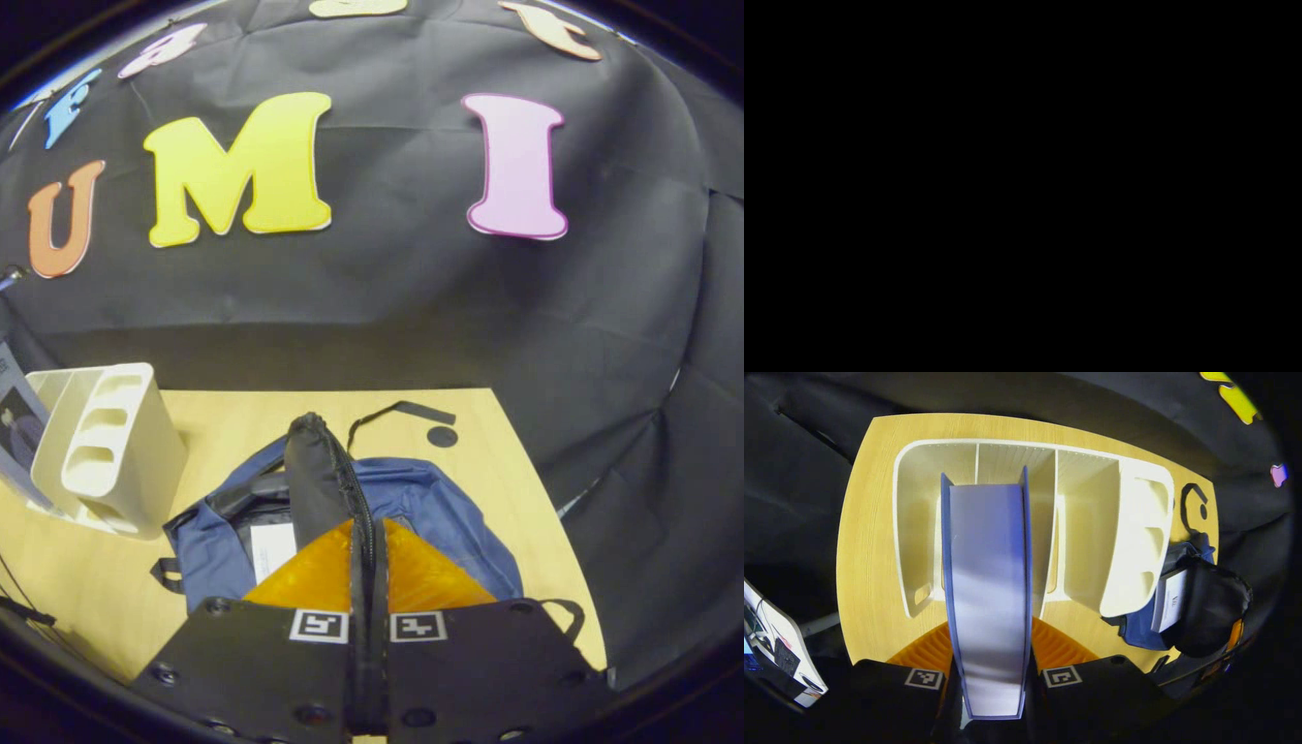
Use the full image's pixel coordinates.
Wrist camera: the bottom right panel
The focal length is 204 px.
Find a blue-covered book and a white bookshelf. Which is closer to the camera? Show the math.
Blue-covered book: pixel (988, 587), depth: about 10.0 cm
White bookshelf: pixel (1137, 541), depth: about 21.1 cm
Comparison: 10.0 < 21.1
Answer: blue-covered book
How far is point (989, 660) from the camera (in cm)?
9.6
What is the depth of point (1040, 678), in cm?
6.7
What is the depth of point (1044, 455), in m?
0.189
